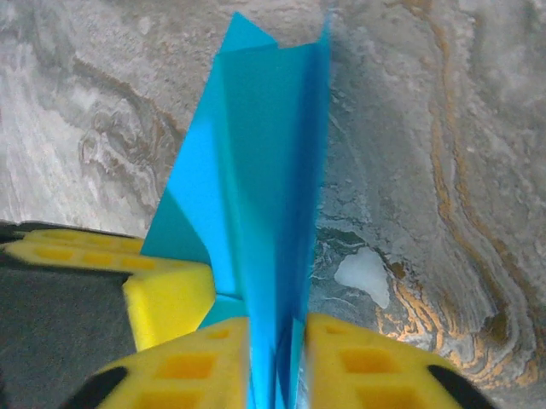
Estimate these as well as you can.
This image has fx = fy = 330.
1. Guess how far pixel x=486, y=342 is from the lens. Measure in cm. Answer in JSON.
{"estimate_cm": 9.8}
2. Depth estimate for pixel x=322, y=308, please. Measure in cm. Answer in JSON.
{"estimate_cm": 13.1}
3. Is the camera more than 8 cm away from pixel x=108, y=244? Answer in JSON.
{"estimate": true}
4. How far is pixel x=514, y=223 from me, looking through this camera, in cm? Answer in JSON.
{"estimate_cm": 9.2}
